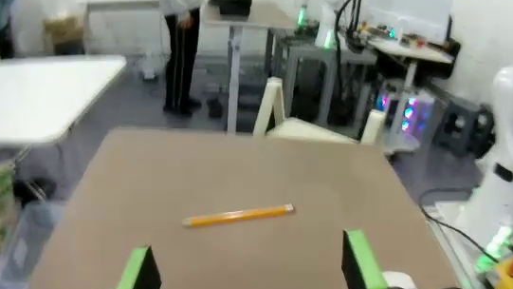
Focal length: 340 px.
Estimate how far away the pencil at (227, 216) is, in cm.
53.6
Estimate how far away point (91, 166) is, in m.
0.59
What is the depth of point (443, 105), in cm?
343.6
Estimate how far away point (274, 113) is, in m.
1.33
